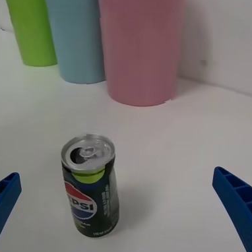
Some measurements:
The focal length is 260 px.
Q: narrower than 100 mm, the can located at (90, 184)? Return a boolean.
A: true
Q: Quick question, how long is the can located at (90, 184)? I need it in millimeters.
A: My estimate is 115 mm.
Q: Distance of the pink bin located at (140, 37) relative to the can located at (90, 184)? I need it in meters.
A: Approximately 0.285 m.
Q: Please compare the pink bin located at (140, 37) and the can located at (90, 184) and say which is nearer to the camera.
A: The closer one is the can.
